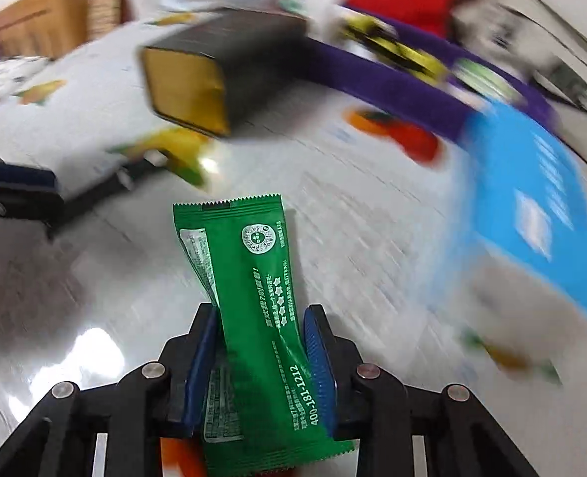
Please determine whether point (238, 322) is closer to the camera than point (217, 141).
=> Yes.
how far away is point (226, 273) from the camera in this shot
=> 13 centimetres.
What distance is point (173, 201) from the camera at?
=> 16 centimetres.
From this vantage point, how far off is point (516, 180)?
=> 12 centimetres.
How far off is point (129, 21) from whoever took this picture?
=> 61 centimetres.
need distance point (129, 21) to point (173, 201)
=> 84 centimetres.
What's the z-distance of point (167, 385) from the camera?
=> 7 centimetres.
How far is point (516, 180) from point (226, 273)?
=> 14 centimetres.
